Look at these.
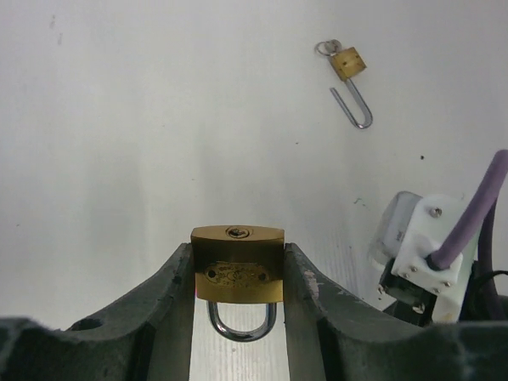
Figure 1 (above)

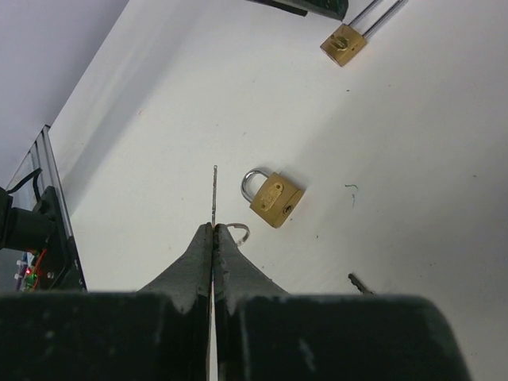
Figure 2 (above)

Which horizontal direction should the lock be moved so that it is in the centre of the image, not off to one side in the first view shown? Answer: left
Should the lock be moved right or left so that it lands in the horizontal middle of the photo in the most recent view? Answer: left
